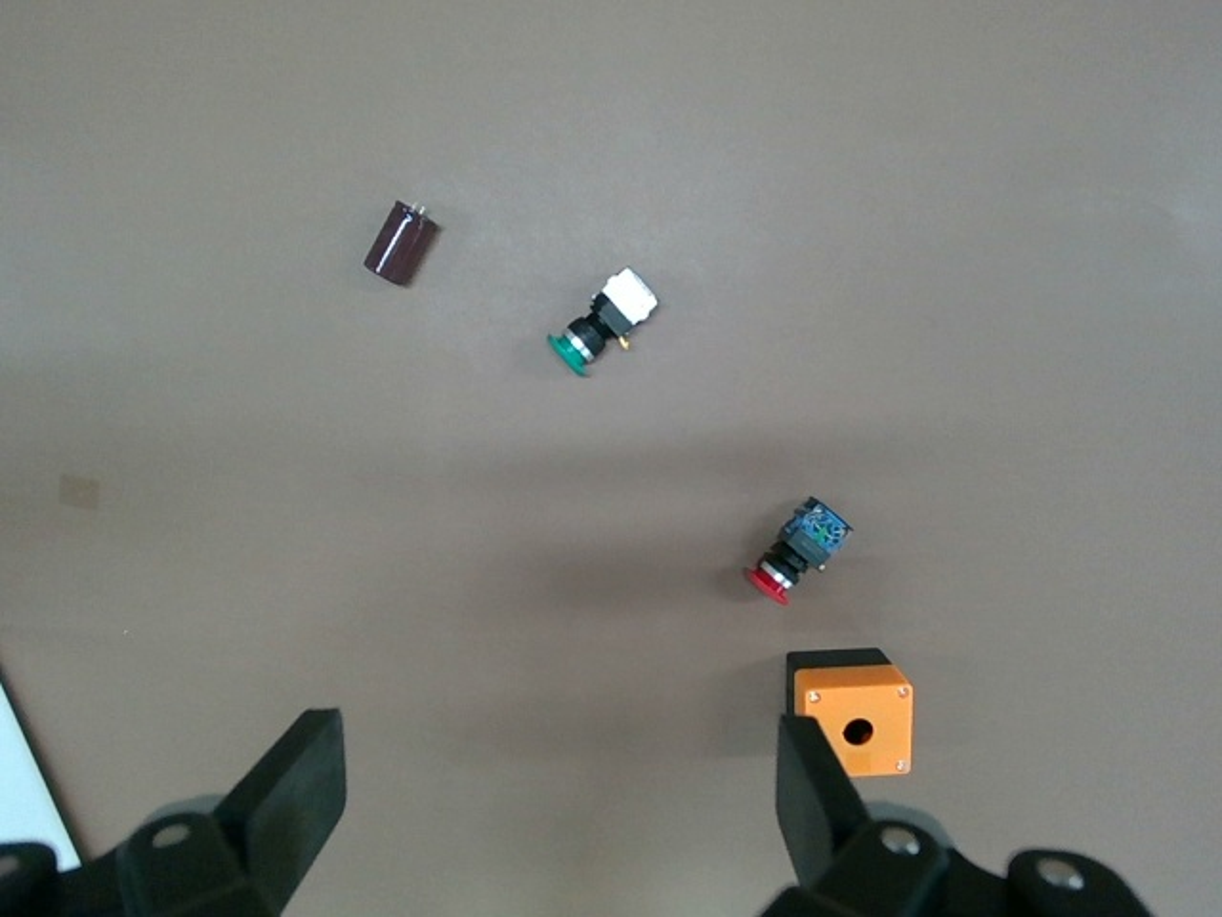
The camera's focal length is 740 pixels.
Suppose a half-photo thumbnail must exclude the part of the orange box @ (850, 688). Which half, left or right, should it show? Left
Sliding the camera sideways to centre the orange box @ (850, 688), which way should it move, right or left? Right
